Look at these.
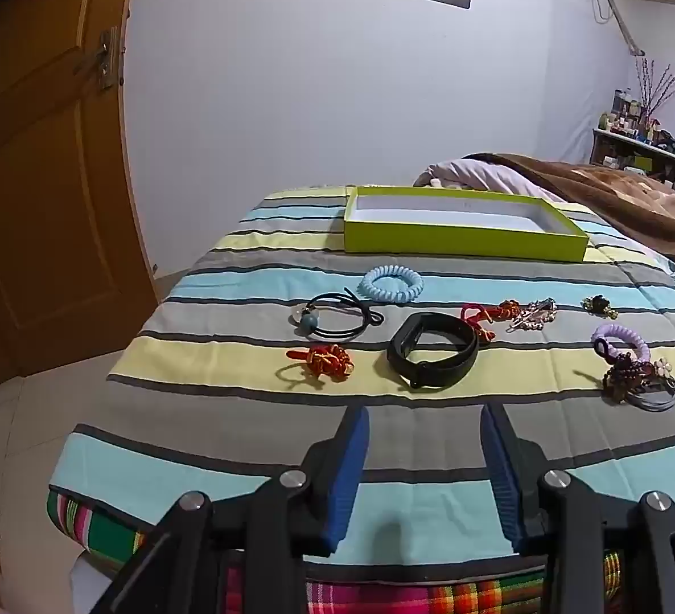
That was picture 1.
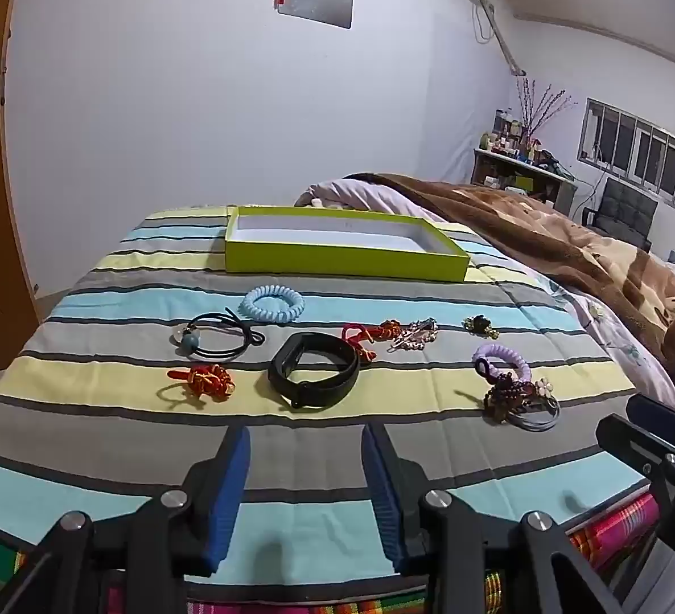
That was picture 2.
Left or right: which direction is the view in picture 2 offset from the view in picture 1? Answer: right
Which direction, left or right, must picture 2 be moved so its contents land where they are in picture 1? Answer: right
